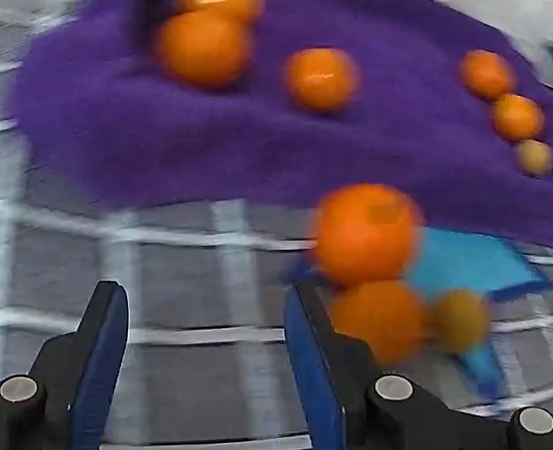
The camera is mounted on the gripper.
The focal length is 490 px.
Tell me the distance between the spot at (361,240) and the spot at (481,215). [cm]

Approx. 10.0 centimeters

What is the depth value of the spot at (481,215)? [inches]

Approx. 9.4 inches

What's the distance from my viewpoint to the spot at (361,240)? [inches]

Approx. 6.9 inches

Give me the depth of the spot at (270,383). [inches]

Approx. 6.1 inches

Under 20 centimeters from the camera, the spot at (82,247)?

Yes

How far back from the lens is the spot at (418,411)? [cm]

Approx. 7.7 centimeters

